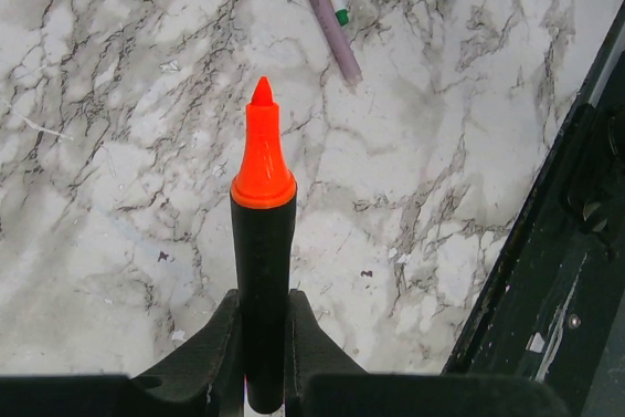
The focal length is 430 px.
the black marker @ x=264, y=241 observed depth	10.7 centimetres
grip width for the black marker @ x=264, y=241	1.4 centimetres
